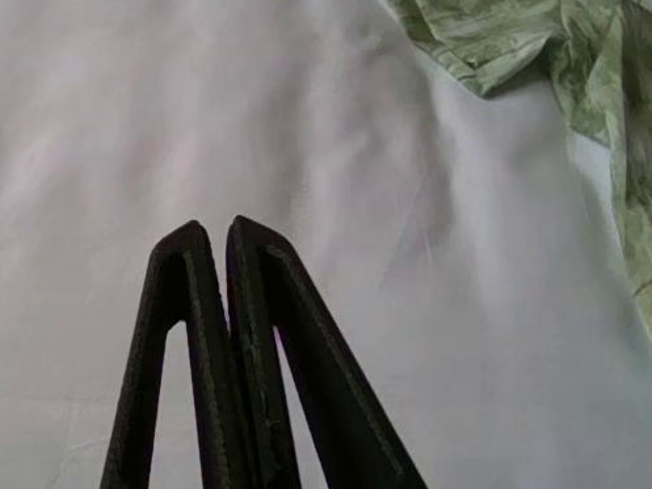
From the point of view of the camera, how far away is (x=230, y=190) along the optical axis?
35.3 cm

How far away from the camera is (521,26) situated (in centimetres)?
45.8

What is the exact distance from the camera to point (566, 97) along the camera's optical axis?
43.6 cm

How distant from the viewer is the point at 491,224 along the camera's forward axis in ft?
1.232

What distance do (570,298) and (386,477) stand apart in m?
0.278

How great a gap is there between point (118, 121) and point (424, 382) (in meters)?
0.167

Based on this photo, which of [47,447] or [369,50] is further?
[369,50]

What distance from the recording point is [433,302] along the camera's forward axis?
0.342 meters

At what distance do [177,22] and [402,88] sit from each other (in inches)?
4.45

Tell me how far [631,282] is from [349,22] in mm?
194

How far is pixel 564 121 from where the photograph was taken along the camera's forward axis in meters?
0.431

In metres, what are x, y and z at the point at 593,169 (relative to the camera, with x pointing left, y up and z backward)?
(-0.114, 0.032, -0.410)

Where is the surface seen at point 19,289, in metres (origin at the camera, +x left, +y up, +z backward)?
(0.111, -0.016, -0.294)

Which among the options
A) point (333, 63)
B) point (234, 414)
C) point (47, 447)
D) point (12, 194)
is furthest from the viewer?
point (333, 63)

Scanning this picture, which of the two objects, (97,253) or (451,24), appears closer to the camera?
(97,253)

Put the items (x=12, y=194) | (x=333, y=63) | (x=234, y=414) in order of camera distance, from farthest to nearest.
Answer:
(x=333, y=63) > (x=12, y=194) > (x=234, y=414)

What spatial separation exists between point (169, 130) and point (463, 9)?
18.9 centimetres

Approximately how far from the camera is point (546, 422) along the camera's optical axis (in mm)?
322

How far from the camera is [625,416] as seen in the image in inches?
12.85

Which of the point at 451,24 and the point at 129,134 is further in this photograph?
the point at 451,24

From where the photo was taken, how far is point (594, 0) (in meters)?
0.466

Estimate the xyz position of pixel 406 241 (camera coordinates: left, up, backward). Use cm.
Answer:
(-3.0, 0.1, -35.9)

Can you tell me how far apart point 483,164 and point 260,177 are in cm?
10.3
